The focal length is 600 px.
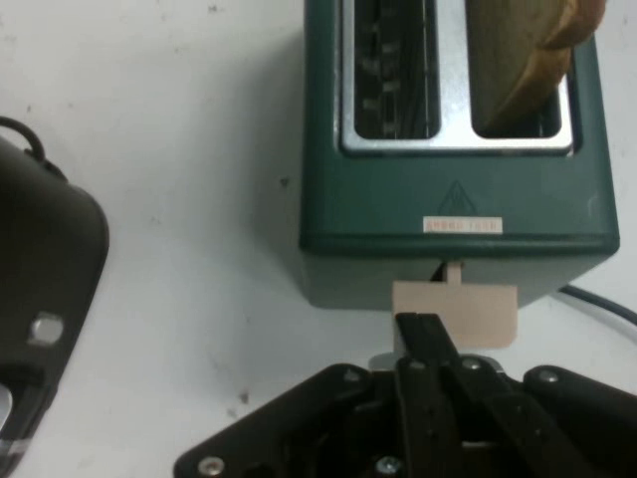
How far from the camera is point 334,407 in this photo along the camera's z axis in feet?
0.411

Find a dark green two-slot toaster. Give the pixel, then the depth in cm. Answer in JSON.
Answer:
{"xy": [458, 199], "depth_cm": 23.1}

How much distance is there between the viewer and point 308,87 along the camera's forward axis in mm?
249

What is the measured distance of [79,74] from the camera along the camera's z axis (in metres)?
0.433

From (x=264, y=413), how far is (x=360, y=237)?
0.394 feet

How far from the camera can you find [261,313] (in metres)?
0.381

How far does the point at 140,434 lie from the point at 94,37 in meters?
0.280

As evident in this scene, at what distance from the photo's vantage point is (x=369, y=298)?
1.085 feet

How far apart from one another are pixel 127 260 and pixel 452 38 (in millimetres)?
251

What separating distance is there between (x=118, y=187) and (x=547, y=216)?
0.939 ft

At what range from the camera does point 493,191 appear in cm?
23.2

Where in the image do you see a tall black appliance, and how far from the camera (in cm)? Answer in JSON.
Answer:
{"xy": [39, 299], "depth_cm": 33.5}

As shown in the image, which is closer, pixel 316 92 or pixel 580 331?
pixel 316 92

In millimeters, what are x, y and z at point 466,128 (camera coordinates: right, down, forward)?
(58, -43, 237)

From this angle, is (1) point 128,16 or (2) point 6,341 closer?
(2) point 6,341

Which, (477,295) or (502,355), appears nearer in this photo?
(477,295)

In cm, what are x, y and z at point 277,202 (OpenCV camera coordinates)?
(-2.8, -2.4, 40.1)

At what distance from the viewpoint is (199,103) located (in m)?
0.423

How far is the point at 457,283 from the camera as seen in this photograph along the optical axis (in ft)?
0.780
